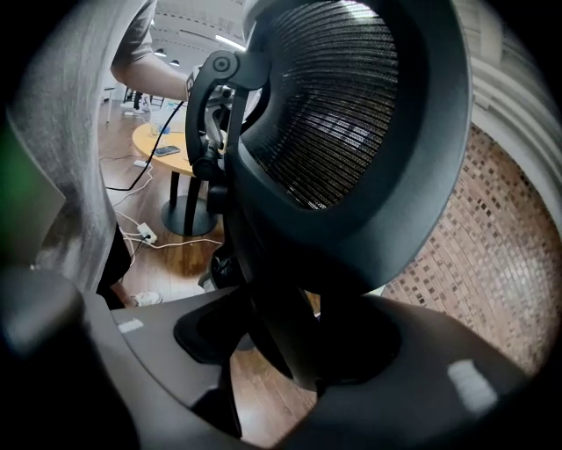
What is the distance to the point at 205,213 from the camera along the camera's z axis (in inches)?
50.05

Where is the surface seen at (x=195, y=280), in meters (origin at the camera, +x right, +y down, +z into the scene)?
(-0.631, 0.420, 0.813)

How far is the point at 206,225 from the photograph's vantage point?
1.175m

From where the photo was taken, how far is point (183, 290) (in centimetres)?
72.2

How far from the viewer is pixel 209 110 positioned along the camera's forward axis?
22.3 centimetres

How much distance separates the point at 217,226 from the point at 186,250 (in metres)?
0.410

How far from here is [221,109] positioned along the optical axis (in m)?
0.239

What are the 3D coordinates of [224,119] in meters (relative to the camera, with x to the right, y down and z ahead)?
(-0.144, -0.256, 0.263)

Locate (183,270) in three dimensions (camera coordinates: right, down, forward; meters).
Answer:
(-0.723, 0.349, 0.810)

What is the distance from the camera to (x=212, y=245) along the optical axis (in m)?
1.095

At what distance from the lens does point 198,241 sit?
1.033 meters

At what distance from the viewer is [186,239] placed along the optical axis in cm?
97.7

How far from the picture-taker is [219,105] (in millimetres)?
229
